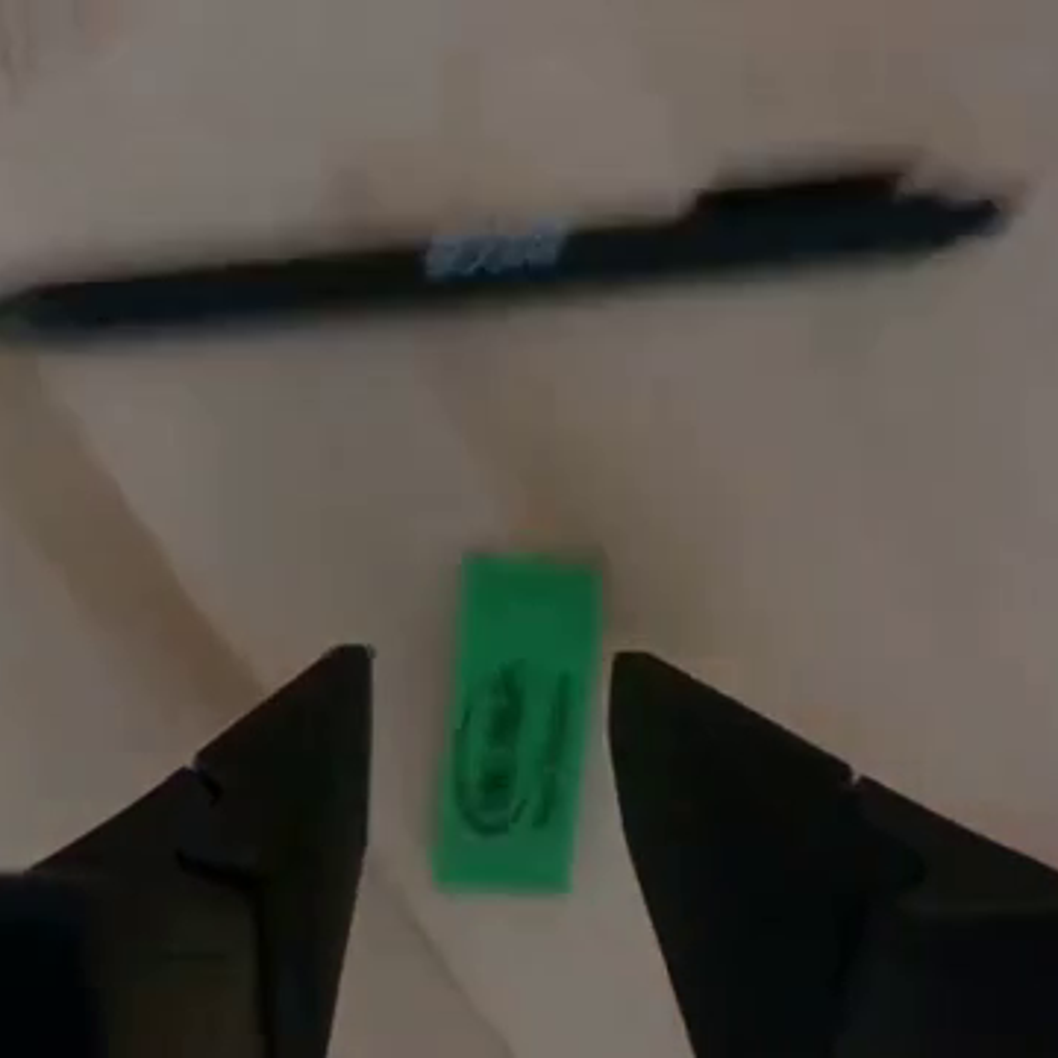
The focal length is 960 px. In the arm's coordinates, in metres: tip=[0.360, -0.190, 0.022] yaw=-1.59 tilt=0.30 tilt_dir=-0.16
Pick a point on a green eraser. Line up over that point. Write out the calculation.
Green eraser: at (521, 721)
Where the gripper would land: (482, 657)
Gap right in the image ~ 0.005 m
Gap up in the image ~ -0.010 m
Image right, in the arm's axes = (cos(yaw), sin(yaw)) = (cos(-1.59), sin(-1.59)) = (-0.019, -1.000)
Image up, in the arm's axes = (-sin(yaw), cos(yaw)) = (1.000, -0.019)
Move = gap right * image right + gap up * image up = 0.005 * (-0.019, -1.000) + (-0.010) * (1.000, -0.019) = (-0.010, -0.005) m
New position = tip + move = (0.360, -0.190) + (-0.010, -0.005) = (0.350, -0.195) m
Distance to move = sqrt((-0.010)**2 + (-0.005)**2) = 0.011 m
Already lined up (within 0.02 m)? 0.011 < 0.02, so yes
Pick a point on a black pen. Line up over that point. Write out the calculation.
Black pen: at (474, 263)
Where the gripper would land: (482, 657)
Gap right in the image ~ -0.002 m
Gap up in the image ~ 0.056 m
Image right, in the arm's axes = (cos(yaw), sin(yaw)) = (cos(-1.59), sin(-1.59)) = (-0.019, -1.000)
Image up, in the arm's axes = (-sin(yaw), cos(yaw)) = (1.000, -0.019)
Move = gap right * image right + gap up * image up = -0.002 * (-0.019, -1.000) + 0.056 * (1.000, -0.019) = (0.056, 0.001) m
New position = tip + move = (0.360, -0.190) + (0.056, 0.001) = (0.416, -0.189) m
Distance to move = sqrt(0.056**2 + 0.001**2) = 0.056 m
Already lined up (within 0.02 m)? 0.056 >= 0.02, so no
